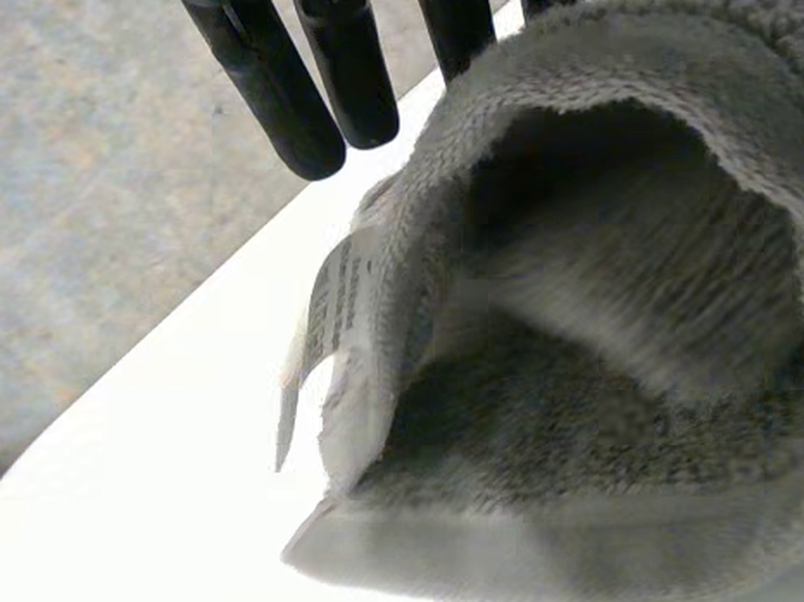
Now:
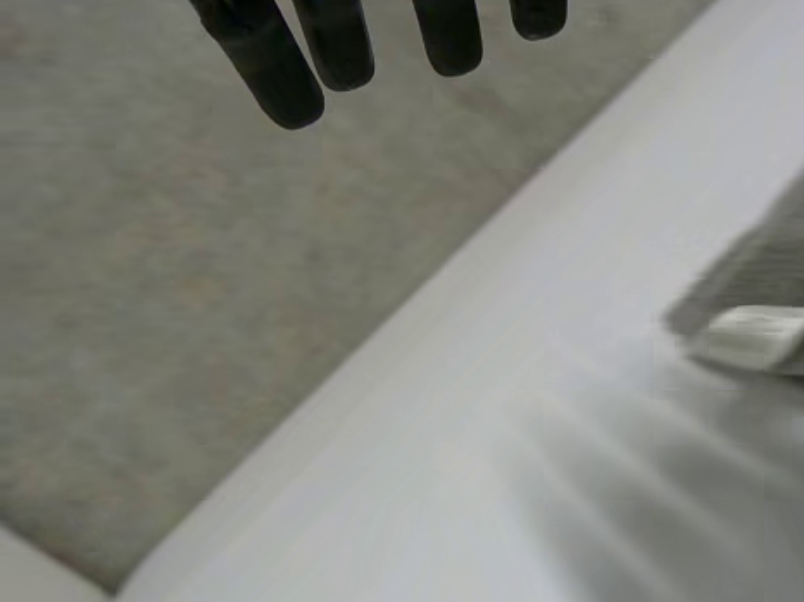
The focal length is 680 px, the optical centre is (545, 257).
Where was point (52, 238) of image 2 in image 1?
out of view
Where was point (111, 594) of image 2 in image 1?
[0, 476]
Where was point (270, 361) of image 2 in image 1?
[172, 227]
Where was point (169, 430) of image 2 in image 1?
[56, 300]
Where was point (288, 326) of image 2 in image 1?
[193, 189]
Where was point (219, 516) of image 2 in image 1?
[115, 392]
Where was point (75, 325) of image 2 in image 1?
out of view
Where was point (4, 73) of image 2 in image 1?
out of view
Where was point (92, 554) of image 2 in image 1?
out of view
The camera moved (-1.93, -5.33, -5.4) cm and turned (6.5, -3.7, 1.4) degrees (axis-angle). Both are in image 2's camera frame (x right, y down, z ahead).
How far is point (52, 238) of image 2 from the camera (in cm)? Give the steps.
Match in image 1: out of view, so can't triangulate
Depth ~ 59.6 cm
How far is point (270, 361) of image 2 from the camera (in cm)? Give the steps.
Match in image 1: (172, 227)
Lens distortion: small
Corrected for the turn = (172, 227) rotated by (-6.5, 3.7, -1.4) degrees = (227, 312)
Shift in y = 312 - 361 = -49 px
Pixels from centre = 312 - 257 = 55 px
Depth = (focal length * move down - pixels from centre * move ahead) / shift = (680 * (-5.33) - 55 * (-5.4)) / (-49) = (-3624.4 - (-297)) / (-49) = -3327.4 / (-49) = 67.9 cm
